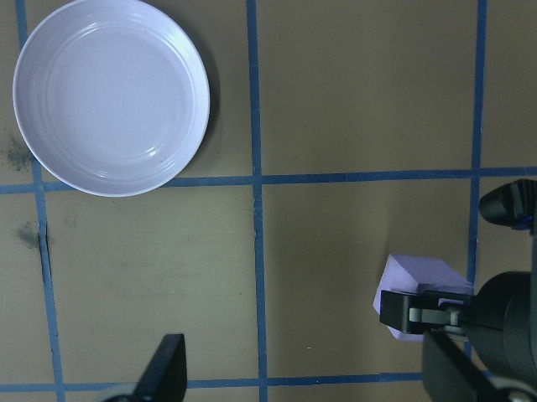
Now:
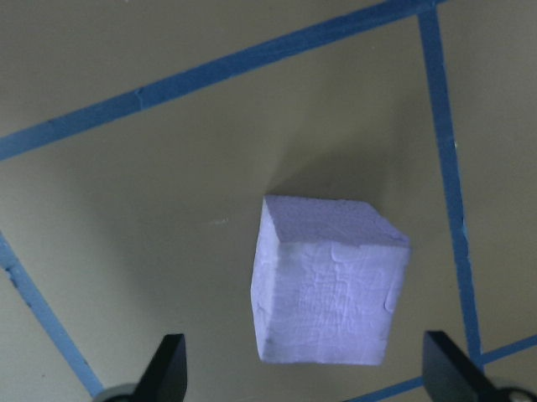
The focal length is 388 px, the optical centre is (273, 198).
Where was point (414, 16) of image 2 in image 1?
[469, 179]
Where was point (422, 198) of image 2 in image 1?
[455, 262]
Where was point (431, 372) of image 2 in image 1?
on the gripper
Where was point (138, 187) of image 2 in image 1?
[329, 213]
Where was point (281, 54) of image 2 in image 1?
[410, 177]
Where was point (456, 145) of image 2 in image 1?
[477, 241]
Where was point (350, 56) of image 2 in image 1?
[438, 187]
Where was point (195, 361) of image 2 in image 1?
[315, 314]
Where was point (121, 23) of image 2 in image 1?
[352, 147]
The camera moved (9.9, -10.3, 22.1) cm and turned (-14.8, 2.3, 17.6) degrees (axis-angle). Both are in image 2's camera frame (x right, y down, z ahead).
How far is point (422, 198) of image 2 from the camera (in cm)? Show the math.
Same point in image 1: (455, 262)
Lens distortion: small
Corrected for the turn = (455, 262) rotated by (14.8, -2.3, -17.6) degrees = (433, 107)
Shift in y = 107 − 198 = -91 px
Pixels from centre = 107 − 198 = -91 px
Depth = (focal length × move down − pixels from centre × move ahead) / shift = (388 × (-10.3) − (-91) × 22.1) / (-91) = (-3996.4 − (-2011.1)) / (-91) = -1985.3 / (-91) = 21.8 cm
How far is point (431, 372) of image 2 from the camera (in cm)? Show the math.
Same point in image 1: it moves with the camera, so can't triangulate
Estimated depth ≈ 13.6 cm
